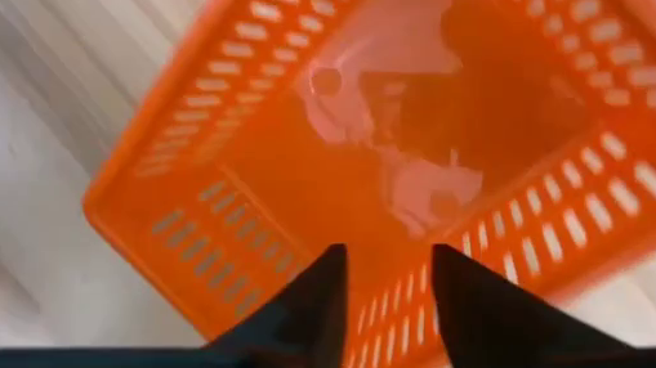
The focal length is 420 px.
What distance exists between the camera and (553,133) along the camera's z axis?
136 mm

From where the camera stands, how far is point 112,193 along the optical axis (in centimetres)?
15.1

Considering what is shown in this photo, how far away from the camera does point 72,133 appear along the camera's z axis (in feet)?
0.716

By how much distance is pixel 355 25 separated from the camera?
14.9 cm

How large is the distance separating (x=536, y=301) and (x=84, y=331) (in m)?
0.284

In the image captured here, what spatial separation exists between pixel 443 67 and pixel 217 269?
11.5cm

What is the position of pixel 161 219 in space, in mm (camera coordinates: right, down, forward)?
(-63, 14, 164)

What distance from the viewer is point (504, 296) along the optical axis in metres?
0.072

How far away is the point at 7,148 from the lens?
239 mm

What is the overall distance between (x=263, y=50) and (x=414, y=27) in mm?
52

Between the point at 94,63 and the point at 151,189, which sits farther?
the point at 94,63

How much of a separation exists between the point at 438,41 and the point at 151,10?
122mm

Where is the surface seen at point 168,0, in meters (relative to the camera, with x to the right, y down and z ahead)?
(-0.066, -0.076, 0.177)

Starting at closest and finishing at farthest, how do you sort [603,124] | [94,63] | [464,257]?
1. [464,257]
2. [603,124]
3. [94,63]

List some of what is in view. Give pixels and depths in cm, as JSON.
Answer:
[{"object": "basket wall", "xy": [505, 245], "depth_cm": 12.7}]

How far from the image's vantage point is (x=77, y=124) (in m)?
0.215

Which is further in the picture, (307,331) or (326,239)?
(326,239)

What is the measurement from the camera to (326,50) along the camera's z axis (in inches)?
6.13
